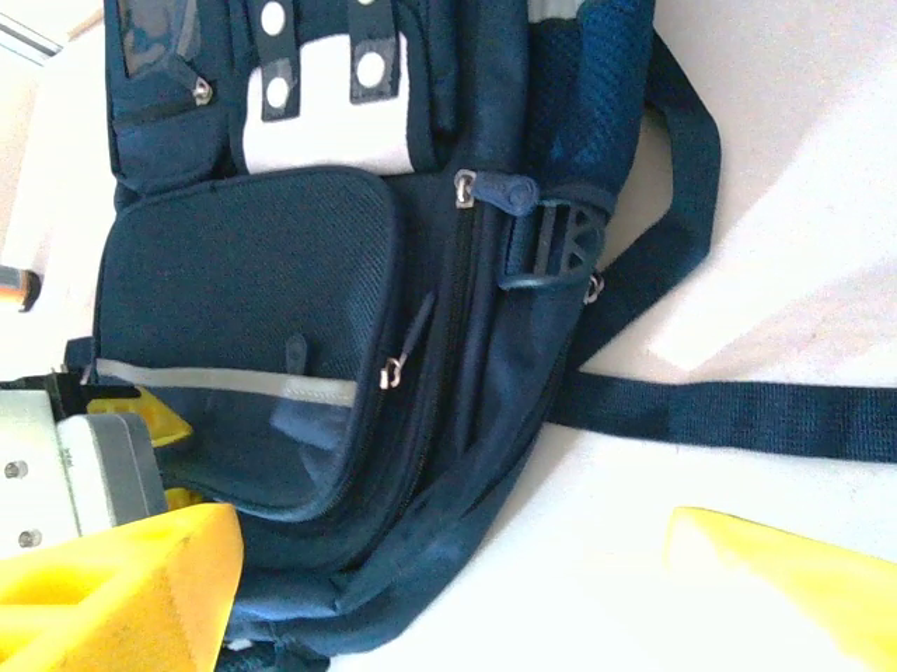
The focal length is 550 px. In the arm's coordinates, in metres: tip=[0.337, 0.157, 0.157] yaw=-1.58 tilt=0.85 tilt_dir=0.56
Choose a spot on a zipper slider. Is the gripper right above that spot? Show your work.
Zipper slider: pixel (512, 195)
Going straight down, the gripper lands at: (645, 494)
Error right in the picture ≈ -0.021 m
Error up in the picture ≈ 0.101 m
Picture right, in the arm's axes = (cos(yaw), sin(yaw)) = (cos(-1.58), sin(-1.58)) = (-0.009, -1.000)
Picture up, in the arm's axes = (-sin(yaw), cos(yaw)) = (1.000, -0.009)
Move = error right · picture right + error up · picture up = -0.021 · (-0.009, -1.000) + 0.101 · (1.000, -0.009) = (0.101, 0.020) m
New position = tip + move = (0.337, 0.157) + (0.101, 0.020) = (0.438, 0.177) m
Distance to move = √(0.101² + 0.020²) = 0.103 m
Lined up (within 0.02 m)? 0.103 ≥ 0.02, so no
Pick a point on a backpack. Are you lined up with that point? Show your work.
Backpack: pixel (369, 188)
Going straight down, the gripper lands at: (645, 494)
Error right in the picture ≈ -0.083 m
Error up in the picture ≈ 0.119 m
Picture right, in the arm's axes = (cos(yaw), sin(yaw)) = (cos(-1.58), sin(-1.58)) = (-0.009, -1.000)
Picture up, in the arm's axes = (-sin(yaw), cos(yaw)) = (1.000, -0.009)
Move = error right · picture right + error up · picture up = -0.083 · (-0.009, -1.000) + 0.119 · (1.000, -0.009) = (0.120, 0.082) m
New position = tip + move = (0.337, 0.157) + (0.120, 0.082) = (0.457, 0.239) m
Distance to move = √(0.120² + 0.082²) = 0.145 m
Lined up (within 0.02 m)? 0.145 ≥ 0.02, so no
